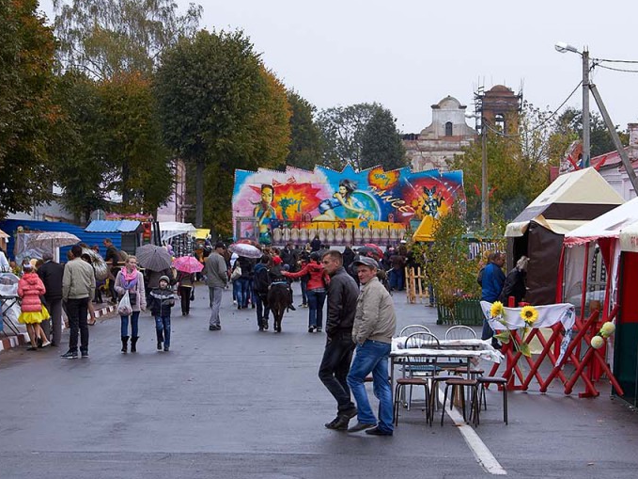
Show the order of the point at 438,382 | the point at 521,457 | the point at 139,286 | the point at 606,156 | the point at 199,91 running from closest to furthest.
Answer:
the point at 521,457, the point at 438,382, the point at 139,286, the point at 606,156, the point at 199,91

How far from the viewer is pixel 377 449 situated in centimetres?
1126

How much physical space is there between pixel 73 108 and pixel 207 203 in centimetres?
1418

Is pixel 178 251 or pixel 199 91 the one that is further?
pixel 199 91

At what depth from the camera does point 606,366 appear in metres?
15.4

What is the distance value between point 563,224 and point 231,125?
49.3 m

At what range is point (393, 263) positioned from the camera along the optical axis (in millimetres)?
50541

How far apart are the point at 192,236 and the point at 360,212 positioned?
344 inches

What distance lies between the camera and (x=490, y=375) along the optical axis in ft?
51.4

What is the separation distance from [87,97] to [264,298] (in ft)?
148

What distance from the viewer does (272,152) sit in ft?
243

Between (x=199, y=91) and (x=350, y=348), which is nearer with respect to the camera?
(x=350, y=348)

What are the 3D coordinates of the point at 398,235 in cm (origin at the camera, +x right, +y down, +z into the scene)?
(405, -19, 6352)

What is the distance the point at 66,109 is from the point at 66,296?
112ft

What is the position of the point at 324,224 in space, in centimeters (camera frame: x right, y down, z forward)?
(28, -76, 6340)

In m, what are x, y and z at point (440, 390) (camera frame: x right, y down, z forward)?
(1.55, 1.92, 16.04)

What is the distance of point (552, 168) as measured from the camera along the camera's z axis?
61.5 metres

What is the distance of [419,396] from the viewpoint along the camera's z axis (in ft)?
50.6

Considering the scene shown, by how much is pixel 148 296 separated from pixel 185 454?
12471 millimetres

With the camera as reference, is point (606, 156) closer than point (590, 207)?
No

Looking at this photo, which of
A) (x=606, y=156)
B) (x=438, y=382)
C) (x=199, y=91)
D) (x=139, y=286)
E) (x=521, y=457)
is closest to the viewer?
(x=521, y=457)

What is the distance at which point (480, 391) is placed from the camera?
14.4m

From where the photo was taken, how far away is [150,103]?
233 feet
